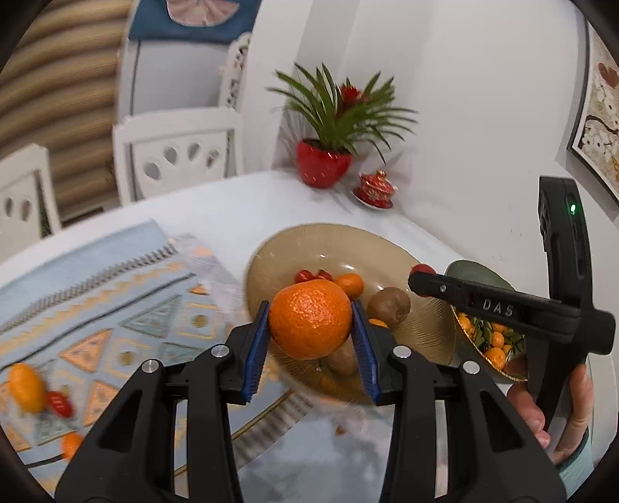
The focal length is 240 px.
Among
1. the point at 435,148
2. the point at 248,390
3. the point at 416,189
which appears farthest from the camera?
the point at 416,189

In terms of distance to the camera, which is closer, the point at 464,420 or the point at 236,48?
the point at 464,420

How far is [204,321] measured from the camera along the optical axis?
24.6cm

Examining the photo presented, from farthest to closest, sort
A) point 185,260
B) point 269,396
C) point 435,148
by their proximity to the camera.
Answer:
point 435,148
point 185,260
point 269,396

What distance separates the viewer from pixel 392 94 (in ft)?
1.75

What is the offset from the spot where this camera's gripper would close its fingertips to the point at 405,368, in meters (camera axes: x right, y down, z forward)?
(0.031, 0.004, -0.065)

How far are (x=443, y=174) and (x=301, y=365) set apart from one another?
572 mm

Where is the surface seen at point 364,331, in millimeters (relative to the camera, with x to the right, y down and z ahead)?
(22, 33, 90)

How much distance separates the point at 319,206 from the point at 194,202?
0.935ft

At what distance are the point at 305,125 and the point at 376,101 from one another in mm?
230

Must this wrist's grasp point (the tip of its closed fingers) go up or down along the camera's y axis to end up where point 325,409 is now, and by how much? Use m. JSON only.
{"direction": "down", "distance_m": 0.128}

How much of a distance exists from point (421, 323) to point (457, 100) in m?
0.54

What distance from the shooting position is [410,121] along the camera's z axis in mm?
539

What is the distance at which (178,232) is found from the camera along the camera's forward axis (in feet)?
1.20

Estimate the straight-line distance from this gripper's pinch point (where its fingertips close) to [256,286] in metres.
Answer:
0.14

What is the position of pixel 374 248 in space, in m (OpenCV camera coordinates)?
(0.105, 0.001, 0.374)

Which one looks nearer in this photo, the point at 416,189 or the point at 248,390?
the point at 248,390

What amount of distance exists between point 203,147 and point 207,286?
1.459 feet

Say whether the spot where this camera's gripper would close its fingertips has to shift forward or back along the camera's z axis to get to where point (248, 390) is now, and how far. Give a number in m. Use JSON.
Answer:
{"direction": "back", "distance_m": 0.067}

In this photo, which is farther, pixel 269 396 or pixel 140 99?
pixel 140 99

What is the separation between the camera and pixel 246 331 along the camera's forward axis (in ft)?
0.30

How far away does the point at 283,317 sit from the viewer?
98 millimetres

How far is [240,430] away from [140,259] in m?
0.27

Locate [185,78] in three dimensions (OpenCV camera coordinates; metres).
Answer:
(-0.511, -0.699, 0.700)

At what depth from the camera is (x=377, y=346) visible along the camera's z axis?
79 millimetres

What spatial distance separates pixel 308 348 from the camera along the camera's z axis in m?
0.10

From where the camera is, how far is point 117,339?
0.18 m
